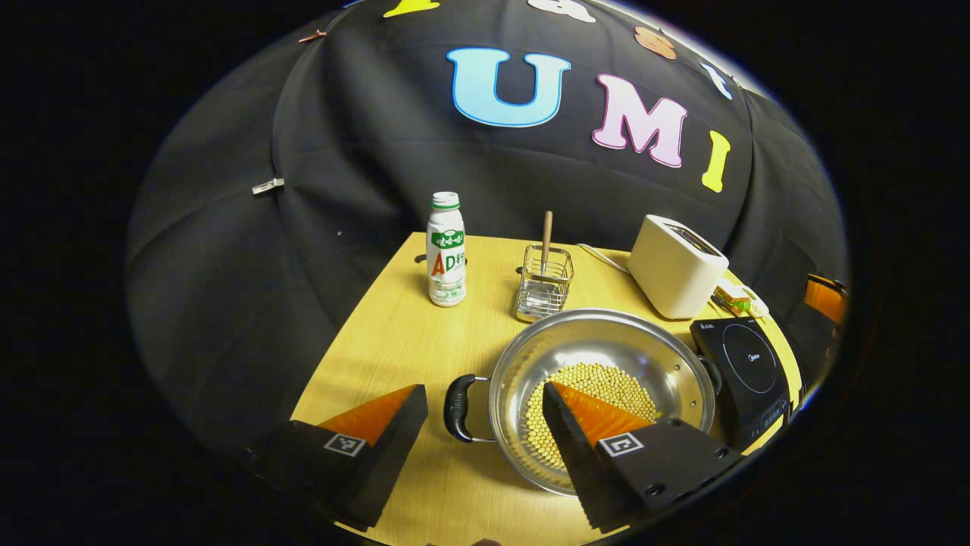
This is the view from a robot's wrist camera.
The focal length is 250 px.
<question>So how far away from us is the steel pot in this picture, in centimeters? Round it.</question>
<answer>30</answer>
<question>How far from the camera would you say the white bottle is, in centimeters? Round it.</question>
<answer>34</answer>
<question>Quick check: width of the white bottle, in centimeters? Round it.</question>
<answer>5</answer>
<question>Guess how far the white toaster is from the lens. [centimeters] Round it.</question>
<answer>38</answer>
